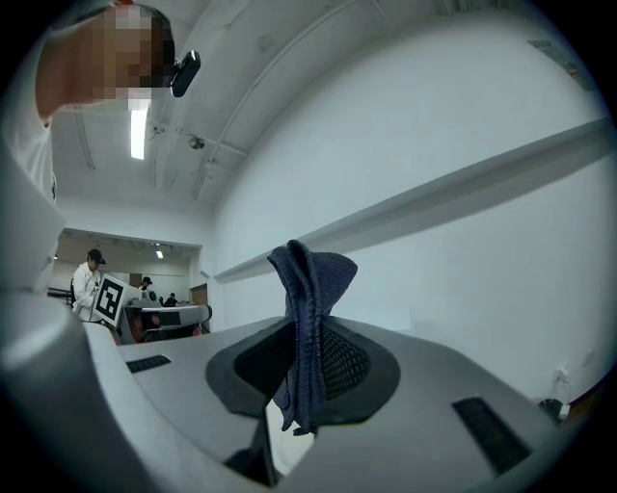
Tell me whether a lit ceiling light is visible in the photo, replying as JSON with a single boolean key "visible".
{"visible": true}
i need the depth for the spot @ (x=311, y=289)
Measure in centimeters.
About 9.5 cm from the camera.
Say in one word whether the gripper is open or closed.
Closed
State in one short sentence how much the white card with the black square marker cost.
The photo can't show what the marker card cost, so I can't tell.
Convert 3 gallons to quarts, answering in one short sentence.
3 gallons is 12 quarts.
